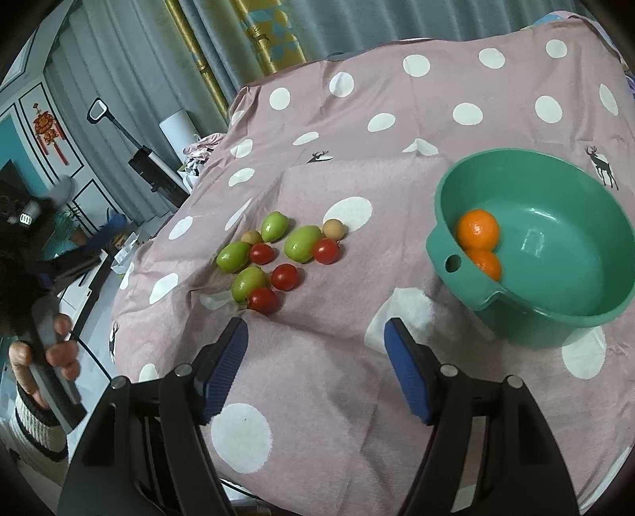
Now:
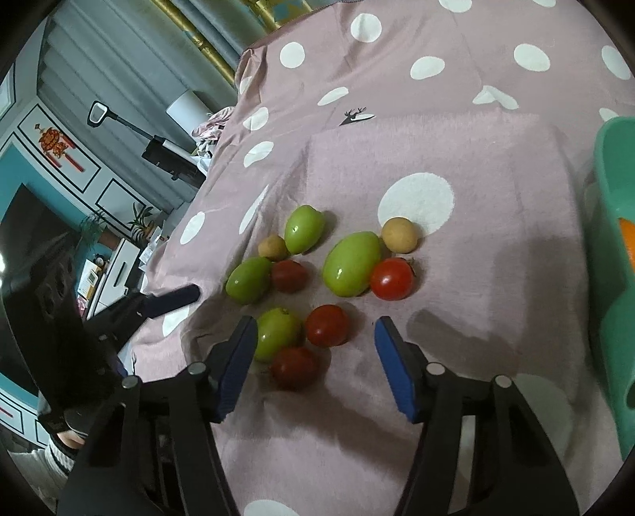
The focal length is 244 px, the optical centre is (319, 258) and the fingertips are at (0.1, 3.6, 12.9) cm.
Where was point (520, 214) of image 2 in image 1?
[408, 219]
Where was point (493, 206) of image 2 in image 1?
[394, 215]
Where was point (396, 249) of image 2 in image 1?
[330, 237]
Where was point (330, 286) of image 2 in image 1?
[288, 254]
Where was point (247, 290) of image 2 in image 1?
[232, 262]
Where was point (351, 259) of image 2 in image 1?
[302, 240]
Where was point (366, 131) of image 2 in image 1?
[323, 169]
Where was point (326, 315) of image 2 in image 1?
[284, 269]
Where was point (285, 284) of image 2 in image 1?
[259, 258]
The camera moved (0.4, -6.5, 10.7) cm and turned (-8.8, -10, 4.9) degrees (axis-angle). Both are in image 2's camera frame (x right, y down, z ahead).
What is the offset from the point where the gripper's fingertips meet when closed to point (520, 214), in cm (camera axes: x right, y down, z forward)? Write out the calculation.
In image 1: (408, 219)
Lens distortion: too large to triangulate
Estimated depth ≈ 11.6 cm
Right of the camera ≈ 13.1 cm
Down from the camera ≈ -2.9 cm
Offset = (right, down, depth) − fingertips = (13.1, -2.9, 11.6) − (0.1, 3.6, 12.9) = (13.0, -6.5, -1.3) cm
If I closed now, would that point be between the fingertips? no
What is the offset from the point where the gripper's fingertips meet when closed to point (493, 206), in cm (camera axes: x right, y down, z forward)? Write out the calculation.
In image 1: (394, 215)
Lens distortion: too large to triangulate
Estimated depth ≈ 13.8 cm
Right of the camera ≈ 12.4 cm
Down from the camera ≈ -3.8 cm
Offset = (right, down, depth) − fingertips = (12.4, -3.8, 13.8) − (0.1, 3.6, 12.9) = (12.3, -7.4, 0.9) cm
If I closed now, would that point be between the fingertips? no
